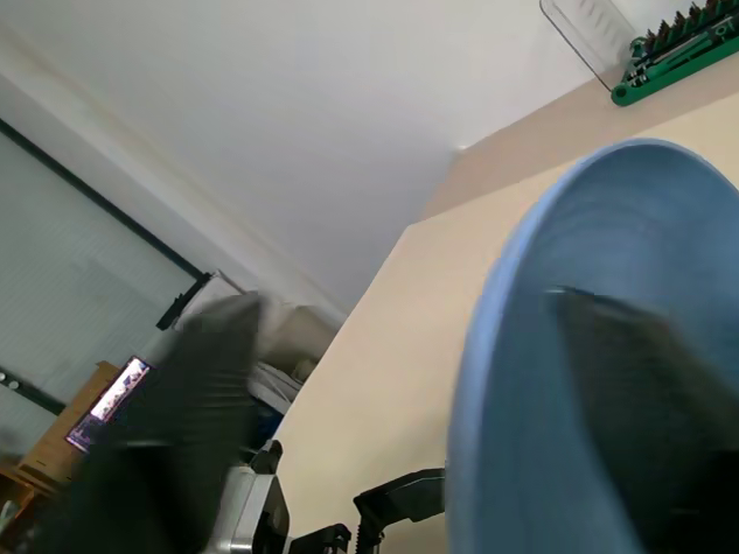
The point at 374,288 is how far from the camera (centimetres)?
~79.7 cm.
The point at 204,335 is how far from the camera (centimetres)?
~7.7 cm.
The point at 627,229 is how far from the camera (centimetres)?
~14.9 cm.
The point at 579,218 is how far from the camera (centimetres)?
~13.3 cm.
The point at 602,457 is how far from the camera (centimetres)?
~7.6 cm.
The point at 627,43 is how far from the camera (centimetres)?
~59.6 cm.
